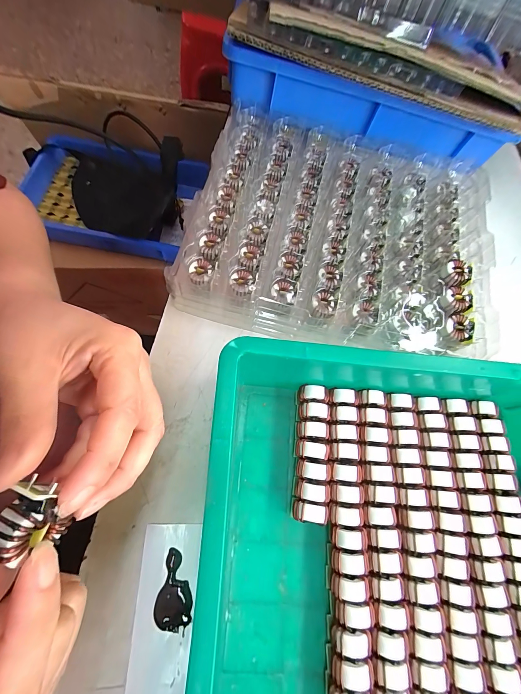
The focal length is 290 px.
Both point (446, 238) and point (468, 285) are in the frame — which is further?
point (446, 238)

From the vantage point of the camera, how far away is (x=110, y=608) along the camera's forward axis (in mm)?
207

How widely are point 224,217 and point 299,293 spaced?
0.376 ft

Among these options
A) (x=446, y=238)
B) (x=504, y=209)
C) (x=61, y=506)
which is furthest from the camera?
(x=504, y=209)

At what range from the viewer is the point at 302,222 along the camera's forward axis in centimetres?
30.9

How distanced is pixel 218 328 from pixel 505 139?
0.44 meters

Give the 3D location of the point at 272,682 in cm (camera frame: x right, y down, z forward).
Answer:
(0.8, 23.1, 20.0)

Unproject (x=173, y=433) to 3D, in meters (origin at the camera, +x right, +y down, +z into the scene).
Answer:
(-0.076, 0.076, 0.253)

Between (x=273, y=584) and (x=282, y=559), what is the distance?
0.02 meters

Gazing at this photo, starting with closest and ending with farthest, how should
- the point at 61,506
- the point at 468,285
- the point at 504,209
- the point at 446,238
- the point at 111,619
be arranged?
the point at 61,506
the point at 111,619
the point at 468,285
the point at 446,238
the point at 504,209

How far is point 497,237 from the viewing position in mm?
451

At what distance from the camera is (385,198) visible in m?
0.34

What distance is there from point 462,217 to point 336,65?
21.5 centimetres

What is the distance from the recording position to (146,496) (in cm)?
23.5

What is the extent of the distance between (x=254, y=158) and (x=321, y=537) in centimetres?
38.2

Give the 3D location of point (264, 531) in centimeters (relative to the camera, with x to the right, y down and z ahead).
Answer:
(0.3, 14.8, 23.3)

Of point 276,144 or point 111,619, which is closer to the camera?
point 111,619

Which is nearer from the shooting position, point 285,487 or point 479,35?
point 285,487

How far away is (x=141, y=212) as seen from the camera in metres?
0.63

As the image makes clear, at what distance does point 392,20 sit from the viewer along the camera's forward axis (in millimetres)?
300

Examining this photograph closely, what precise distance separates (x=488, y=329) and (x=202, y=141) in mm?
651

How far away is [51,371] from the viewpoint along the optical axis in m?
0.13

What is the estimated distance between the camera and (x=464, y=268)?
0.29 meters
